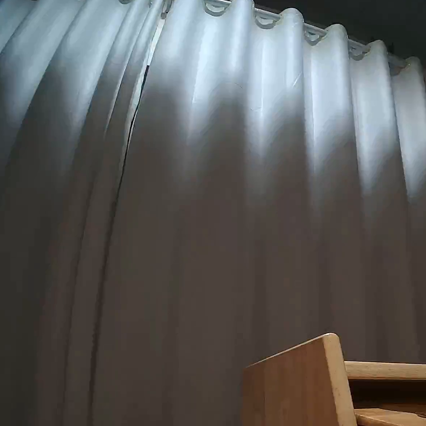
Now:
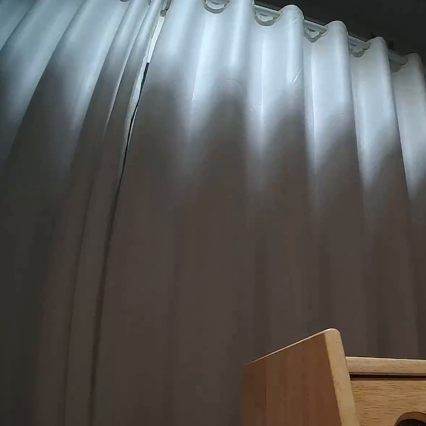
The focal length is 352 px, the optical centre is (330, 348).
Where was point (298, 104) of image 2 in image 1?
[298, 107]
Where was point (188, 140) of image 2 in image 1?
[188, 143]
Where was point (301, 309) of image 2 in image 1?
[300, 313]
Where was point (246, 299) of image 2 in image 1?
[245, 302]
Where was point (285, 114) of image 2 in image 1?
[285, 118]
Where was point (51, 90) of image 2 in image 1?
[51, 92]
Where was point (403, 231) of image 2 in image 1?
[402, 235]
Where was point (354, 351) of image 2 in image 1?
[353, 355]
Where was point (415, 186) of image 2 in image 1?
[415, 190]
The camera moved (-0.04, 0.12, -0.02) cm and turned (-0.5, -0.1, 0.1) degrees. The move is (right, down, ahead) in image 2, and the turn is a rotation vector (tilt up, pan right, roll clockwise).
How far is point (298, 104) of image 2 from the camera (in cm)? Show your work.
Match in image 1: (298, 107)
Lens distortion: too large to triangulate
Depth by eye ≈ 132.9 cm
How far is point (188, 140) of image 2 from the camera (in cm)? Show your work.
Match in image 1: (188, 143)
Lens distortion: too large to triangulate
Depth by eye ≈ 112.2 cm
